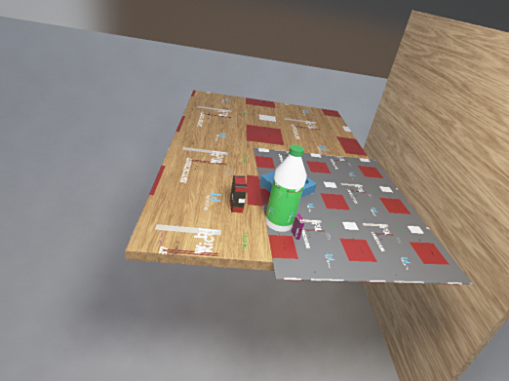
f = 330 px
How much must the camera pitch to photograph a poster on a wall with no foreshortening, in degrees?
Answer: 34 degrees.
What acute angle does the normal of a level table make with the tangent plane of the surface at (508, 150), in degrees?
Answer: 0 degrees.
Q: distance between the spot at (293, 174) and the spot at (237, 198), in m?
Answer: 0.153 metres.
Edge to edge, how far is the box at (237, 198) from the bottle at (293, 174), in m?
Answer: 0.054 metres.
